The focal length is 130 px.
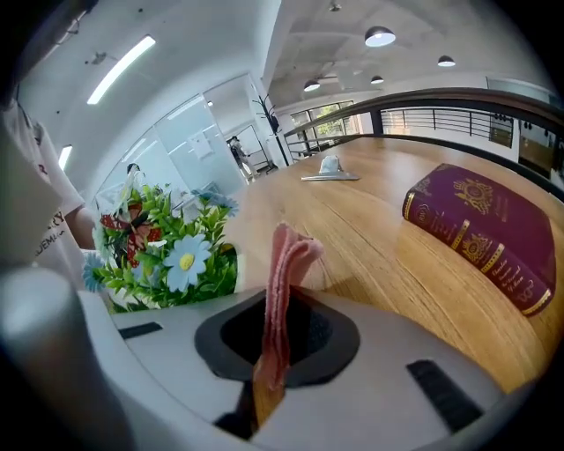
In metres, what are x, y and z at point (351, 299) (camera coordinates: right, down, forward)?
(0.073, 0.082, 0.120)

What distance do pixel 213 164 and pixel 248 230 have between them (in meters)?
2.468

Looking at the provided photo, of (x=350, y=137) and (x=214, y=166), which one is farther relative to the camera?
(x=214, y=166)

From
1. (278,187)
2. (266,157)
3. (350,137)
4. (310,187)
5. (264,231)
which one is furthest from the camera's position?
(266,157)

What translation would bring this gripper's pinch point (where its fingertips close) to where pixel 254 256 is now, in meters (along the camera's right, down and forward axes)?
(-0.042, 0.010, 0.122)

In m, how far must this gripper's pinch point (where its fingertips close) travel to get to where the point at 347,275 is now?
0.092

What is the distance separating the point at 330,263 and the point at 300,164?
0.532m

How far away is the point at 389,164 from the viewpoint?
0.298m

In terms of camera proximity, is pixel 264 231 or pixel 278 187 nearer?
pixel 264 231

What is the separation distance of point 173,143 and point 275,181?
112.13 inches

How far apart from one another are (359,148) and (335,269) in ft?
1.917

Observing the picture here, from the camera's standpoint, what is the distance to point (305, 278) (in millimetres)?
161

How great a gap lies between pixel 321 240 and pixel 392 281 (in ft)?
0.368

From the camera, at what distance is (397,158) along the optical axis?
1.019 feet

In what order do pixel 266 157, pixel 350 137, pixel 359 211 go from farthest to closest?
pixel 266 157, pixel 350 137, pixel 359 211

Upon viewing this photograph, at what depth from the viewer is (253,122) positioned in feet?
11.579

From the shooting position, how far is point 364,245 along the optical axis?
0.162 meters

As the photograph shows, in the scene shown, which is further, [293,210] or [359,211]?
[293,210]

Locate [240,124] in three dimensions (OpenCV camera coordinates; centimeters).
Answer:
(-129.9, -299.8, 350.2)

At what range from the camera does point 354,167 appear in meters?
0.359

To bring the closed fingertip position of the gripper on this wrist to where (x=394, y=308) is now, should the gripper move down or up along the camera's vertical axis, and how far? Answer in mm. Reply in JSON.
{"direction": "down", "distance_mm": 32}

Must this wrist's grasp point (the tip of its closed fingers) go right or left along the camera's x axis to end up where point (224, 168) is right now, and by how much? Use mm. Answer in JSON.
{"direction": "left", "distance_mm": 1055}

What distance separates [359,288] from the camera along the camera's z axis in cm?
12.4

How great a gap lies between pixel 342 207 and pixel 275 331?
228 millimetres

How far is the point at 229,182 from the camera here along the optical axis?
7.804 feet

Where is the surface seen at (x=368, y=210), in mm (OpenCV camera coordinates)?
(149, -18, 206)

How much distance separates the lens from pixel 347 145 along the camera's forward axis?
1.977 ft
